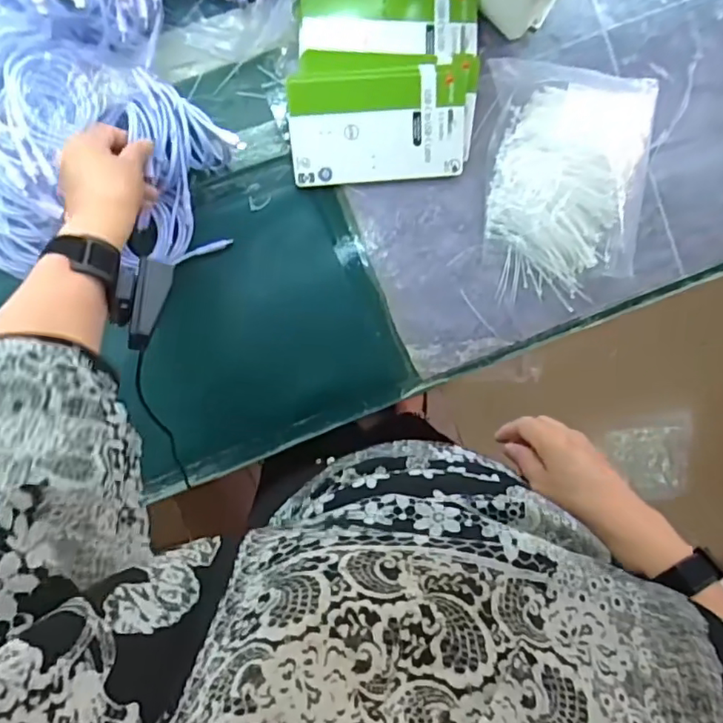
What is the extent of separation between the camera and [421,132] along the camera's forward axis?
613mm

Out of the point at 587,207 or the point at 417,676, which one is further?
the point at 587,207

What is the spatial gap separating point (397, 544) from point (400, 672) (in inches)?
2.07

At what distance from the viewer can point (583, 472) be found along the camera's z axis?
46.8 centimetres

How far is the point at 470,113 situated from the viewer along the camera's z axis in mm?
619

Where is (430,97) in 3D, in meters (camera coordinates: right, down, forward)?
(0.071, -0.273, 0.599)

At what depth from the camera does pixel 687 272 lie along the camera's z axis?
678 millimetres

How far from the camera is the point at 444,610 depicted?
0.231 m

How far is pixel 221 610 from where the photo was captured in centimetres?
22.8

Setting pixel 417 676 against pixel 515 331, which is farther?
pixel 515 331

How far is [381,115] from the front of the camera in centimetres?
60.4

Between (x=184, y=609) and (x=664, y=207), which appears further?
(x=664, y=207)

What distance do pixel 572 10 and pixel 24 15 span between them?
55.4 centimetres

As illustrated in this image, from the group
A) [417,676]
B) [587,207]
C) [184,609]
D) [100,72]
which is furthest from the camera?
[587,207]

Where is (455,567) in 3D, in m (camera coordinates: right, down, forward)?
(0.040, 0.087, 0.245)

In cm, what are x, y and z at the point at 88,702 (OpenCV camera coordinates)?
(-8.7, 10.9, 18.5)

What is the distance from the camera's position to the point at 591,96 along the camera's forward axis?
0.661 m

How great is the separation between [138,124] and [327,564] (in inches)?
18.83

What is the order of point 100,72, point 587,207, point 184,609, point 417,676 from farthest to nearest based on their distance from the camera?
1. point 587,207
2. point 100,72
3. point 184,609
4. point 417,676

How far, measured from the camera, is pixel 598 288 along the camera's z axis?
2.185 feet

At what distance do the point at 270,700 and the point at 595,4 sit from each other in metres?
0.739

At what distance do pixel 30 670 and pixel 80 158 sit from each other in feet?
1.385

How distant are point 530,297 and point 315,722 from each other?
0.559 metres
